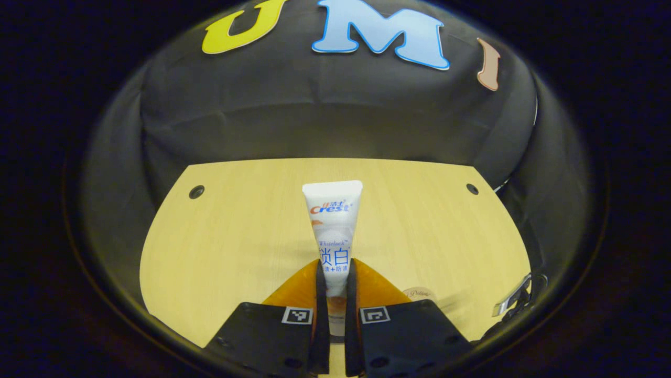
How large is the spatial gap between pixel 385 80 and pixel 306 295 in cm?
53.8

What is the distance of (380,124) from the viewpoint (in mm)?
488

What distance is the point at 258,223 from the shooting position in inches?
13.74

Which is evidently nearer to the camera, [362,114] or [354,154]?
[362,114]

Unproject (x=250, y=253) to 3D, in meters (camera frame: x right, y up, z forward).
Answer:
(-0.173, -0.143, 0.289)

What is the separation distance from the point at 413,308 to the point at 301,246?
288 mm

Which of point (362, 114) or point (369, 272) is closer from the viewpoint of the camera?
point (369, 272)

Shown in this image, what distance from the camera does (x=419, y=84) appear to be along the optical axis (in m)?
0.360

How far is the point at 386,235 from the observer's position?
0.351 m

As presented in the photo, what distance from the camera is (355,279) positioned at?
0.106 m

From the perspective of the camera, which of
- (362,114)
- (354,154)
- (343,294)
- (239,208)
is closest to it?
(343,294)

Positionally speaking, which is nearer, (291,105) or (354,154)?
(291,105)

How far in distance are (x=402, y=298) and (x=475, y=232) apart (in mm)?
465

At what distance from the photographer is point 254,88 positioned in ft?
1.223

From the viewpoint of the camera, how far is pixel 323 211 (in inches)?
4.03

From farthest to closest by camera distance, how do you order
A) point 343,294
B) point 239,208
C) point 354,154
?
1. point 354,154
2. point 239,208
3. point 343,294

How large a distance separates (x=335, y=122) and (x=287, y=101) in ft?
0.549

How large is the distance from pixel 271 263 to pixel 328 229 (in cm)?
24.9

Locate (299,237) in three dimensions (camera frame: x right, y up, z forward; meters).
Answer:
(-0.076, -0.109, 0.334)

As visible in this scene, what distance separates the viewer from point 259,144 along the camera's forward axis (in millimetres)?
526

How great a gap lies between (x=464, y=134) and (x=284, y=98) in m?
0.676

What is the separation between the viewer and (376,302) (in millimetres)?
75

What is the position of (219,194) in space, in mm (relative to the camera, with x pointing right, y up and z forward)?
(-333, -9, 403)
